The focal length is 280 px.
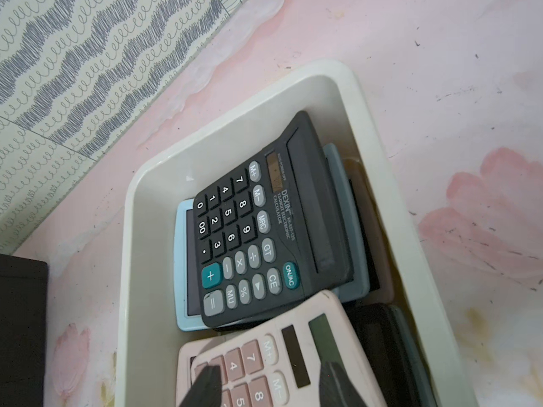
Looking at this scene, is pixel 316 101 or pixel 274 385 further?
pixel 316 101

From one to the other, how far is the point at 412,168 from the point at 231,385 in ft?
0.806

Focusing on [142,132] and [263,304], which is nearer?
[263,304]

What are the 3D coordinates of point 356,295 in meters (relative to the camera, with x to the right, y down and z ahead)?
(0.059, 0.060, 0.196)

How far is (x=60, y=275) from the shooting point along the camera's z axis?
1.802ft

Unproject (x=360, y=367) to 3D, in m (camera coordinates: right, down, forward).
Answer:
(0.048, 0.083, 0.150)

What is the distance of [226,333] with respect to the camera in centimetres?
24.0

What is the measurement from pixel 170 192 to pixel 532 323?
0.315 meters

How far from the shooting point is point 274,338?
189 millimetres

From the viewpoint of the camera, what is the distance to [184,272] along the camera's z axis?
0.852 ft

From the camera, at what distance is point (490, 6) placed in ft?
0.980

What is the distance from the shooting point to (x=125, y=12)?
47.9cm

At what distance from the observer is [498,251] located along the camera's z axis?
0.234 m

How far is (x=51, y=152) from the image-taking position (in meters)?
0.586

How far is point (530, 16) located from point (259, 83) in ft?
1.000

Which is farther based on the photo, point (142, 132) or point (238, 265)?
point (142, 132)

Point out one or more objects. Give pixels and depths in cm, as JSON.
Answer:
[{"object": "storage box", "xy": [147, 320], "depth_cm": 22.3}, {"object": "black plastic desk calculator", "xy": [263, 227], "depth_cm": 21.3}, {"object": "pale pink plastic calculator", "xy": [261, 402], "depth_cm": 18.0}]

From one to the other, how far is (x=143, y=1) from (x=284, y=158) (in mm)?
441
